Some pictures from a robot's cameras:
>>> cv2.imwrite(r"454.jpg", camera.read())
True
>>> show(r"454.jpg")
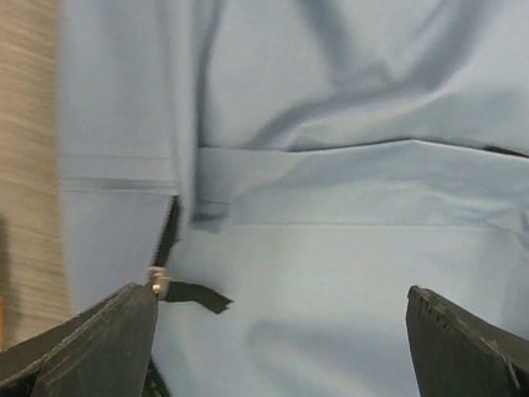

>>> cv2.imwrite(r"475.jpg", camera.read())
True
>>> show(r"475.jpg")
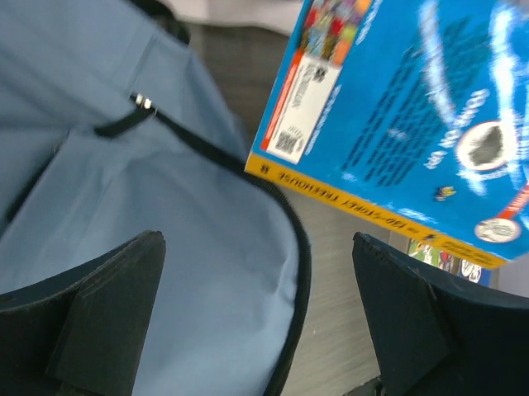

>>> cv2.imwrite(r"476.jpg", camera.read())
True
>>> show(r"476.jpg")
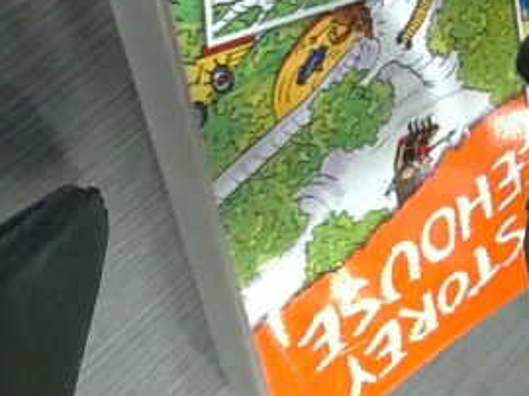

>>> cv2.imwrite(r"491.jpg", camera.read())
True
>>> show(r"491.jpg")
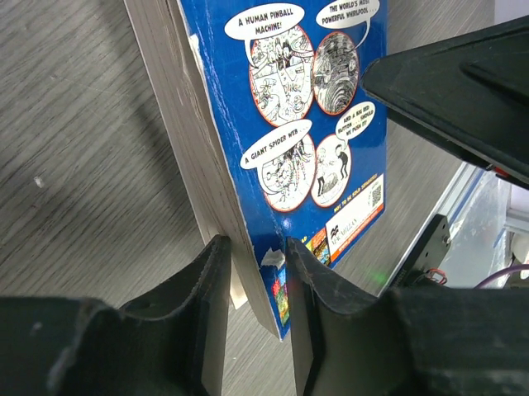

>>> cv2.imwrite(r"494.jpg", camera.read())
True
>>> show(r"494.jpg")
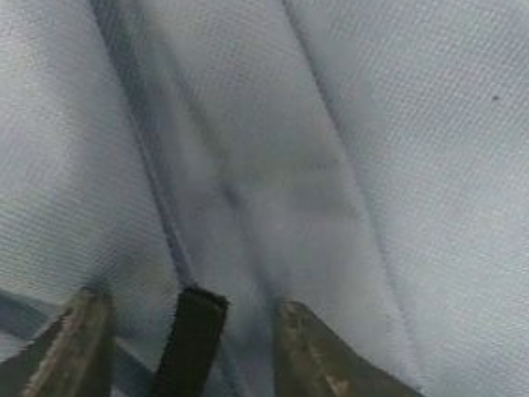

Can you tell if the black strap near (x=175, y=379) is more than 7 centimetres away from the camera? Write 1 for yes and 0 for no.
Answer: 1
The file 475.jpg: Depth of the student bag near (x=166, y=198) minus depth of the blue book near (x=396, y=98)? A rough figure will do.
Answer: From the viewpoint, the student bag near (x=166, y=198) is farther than the blue book near (x=396, y=98) by approximately 6 centimetres.
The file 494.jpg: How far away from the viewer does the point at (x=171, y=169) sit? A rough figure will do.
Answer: Measured from the camera, the point at (x=171, y=169) is 13 centimetres away.
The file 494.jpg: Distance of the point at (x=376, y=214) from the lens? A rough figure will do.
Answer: The distance from the camera to the point at (x=376, y=214) comes out to 13 centimetres.
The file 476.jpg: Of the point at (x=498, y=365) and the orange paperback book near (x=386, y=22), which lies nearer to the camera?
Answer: The point at (x=498, y=365) and the orange paperback book near (x=386, y=22) differ in depth, and the closer of them is the orange paperback book near (x=386, y=22).
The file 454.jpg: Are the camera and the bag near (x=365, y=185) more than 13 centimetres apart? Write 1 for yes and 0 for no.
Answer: 1
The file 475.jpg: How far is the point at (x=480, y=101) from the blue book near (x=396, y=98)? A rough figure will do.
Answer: The distance from the point at (x=480, y=101) to the blue book near (x=396, y=98) is 5 centimetres.
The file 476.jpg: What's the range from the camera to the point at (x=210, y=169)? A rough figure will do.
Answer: The point at (x=210, y=169) has a depth from the camera of 14 centimetres.
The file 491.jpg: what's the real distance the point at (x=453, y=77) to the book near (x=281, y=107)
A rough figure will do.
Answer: As the crow flies, the point at (x=453, y=77) to the book near (x=281, y=107) is 6 centimetres.
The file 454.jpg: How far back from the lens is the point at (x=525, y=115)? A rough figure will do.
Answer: Measured from the camera, the point at (x=525, y=115) is 24 centimetres away.
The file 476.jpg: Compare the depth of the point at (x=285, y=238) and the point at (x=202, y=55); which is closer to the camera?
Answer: Between the point at (x=285, y=238) and the point at (x=202, y=55), the one more in the foreground is the point at (x=202, y=55).
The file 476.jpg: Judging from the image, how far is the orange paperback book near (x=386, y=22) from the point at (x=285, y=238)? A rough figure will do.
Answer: The vector from the orange paperback book near (x=386, y=22) to the point at (x=285, y=238) has a length of 5 centimetres.
